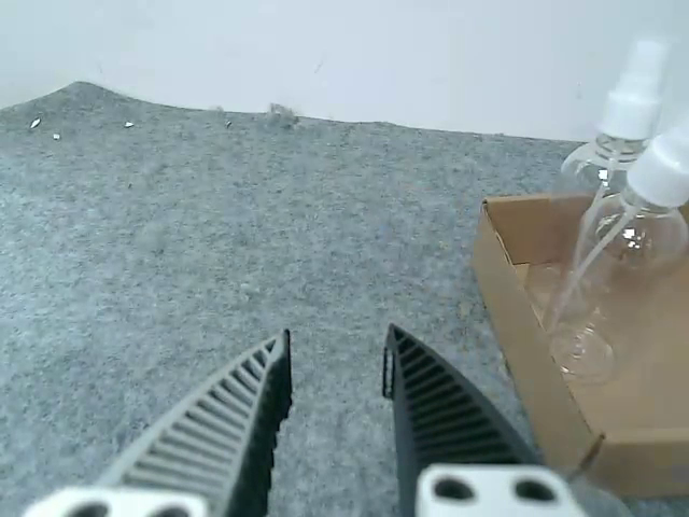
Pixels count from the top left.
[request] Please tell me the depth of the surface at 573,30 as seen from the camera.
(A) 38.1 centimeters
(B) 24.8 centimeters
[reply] A
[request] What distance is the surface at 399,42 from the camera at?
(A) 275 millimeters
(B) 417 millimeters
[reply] B
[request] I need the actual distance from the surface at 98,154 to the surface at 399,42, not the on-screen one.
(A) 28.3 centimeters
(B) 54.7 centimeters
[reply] A
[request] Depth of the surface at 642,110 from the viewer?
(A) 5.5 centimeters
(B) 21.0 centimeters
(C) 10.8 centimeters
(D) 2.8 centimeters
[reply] B
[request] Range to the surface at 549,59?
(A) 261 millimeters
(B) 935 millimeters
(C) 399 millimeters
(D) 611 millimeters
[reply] C
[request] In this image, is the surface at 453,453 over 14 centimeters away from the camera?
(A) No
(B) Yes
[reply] A
